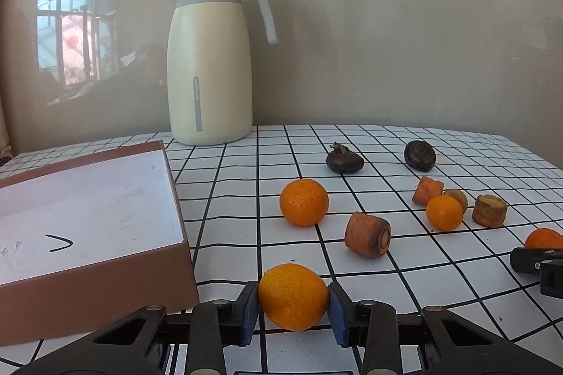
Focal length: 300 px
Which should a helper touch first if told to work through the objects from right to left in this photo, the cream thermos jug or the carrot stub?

The carrot stub

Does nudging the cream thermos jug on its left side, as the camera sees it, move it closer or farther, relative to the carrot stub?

Closer

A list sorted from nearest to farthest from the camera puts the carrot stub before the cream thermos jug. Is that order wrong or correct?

Correct

